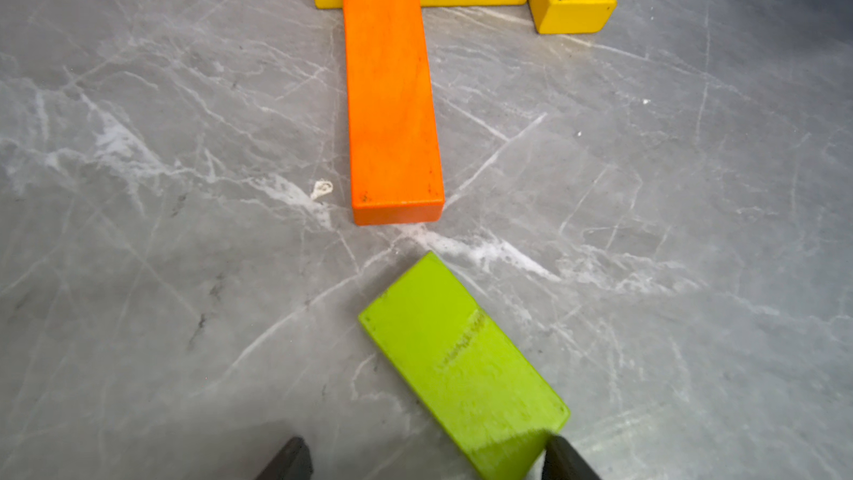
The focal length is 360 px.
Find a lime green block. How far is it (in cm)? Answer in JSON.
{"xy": [474, 380], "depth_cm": 9.7}
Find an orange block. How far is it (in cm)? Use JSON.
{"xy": [395, 152], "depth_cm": 11.5}
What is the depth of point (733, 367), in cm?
12.0
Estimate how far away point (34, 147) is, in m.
0.117
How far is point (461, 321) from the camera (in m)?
0.102
